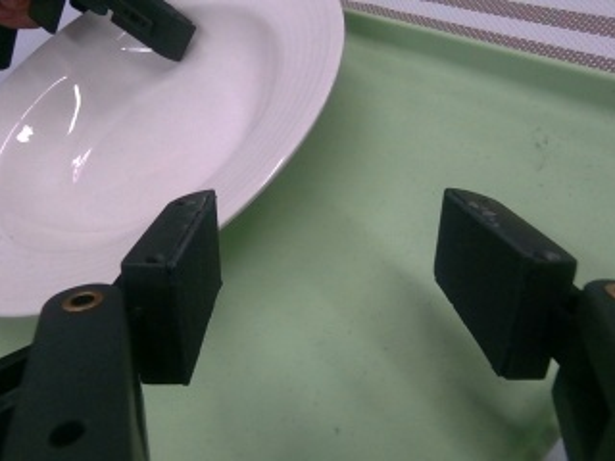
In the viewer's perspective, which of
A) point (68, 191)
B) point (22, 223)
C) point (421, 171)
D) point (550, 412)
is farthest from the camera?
point (68, 191)

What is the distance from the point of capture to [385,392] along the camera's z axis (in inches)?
4.56

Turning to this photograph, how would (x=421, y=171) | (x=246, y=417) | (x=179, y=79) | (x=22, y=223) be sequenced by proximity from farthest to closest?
1. (x=179, y=79)
2. (x=22, y=223)
3. (x=421, y=171)
4. (x=246, y=417)

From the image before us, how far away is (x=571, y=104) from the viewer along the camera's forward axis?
0.488ft

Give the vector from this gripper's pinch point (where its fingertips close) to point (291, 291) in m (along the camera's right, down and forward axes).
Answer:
(-0.012, 0.012, 0.031)

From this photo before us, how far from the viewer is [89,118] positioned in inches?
9.30

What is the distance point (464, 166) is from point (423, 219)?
2.6 cm

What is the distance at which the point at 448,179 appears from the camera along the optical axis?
5.85 inches

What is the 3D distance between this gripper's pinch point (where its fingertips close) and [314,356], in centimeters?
3.4

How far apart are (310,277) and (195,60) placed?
0.516ft

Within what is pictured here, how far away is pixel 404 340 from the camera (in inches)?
4.82

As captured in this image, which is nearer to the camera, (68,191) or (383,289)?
(383,289)

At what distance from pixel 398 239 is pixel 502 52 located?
0.088 metres

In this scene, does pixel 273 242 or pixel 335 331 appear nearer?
pixel 335 331

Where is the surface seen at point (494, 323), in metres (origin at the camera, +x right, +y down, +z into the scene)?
(0.038, 0.019, 0.084)

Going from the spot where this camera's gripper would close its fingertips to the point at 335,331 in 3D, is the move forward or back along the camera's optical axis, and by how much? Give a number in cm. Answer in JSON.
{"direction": "forward", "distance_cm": 1.8}

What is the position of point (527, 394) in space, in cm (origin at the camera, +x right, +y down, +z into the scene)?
(5.5, 4.1, 10.5)

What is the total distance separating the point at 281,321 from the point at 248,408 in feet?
0.093

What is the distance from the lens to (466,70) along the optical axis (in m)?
0.175

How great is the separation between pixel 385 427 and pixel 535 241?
6.4 centimetres

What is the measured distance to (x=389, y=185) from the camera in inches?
6.12

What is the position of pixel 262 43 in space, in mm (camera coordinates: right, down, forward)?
(-22, -90, 199)

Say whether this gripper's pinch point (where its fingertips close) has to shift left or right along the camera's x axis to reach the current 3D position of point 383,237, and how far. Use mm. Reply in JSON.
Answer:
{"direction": "right", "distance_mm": 20}

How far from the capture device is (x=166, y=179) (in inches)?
7.65

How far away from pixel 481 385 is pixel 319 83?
10.7 cm

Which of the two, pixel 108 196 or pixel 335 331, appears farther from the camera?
pixel 108 196

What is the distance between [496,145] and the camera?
150mm
